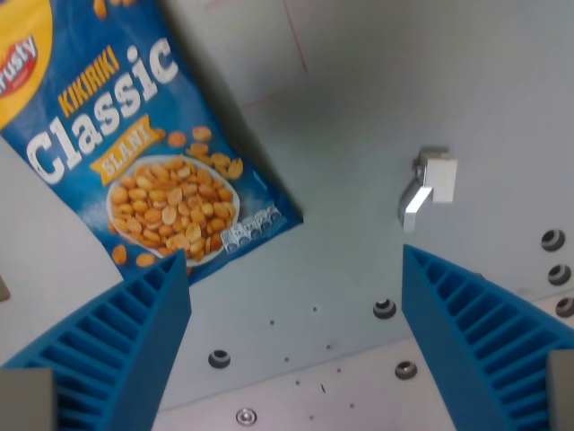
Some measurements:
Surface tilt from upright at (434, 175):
87°
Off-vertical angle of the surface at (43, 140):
88°
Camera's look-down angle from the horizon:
69°
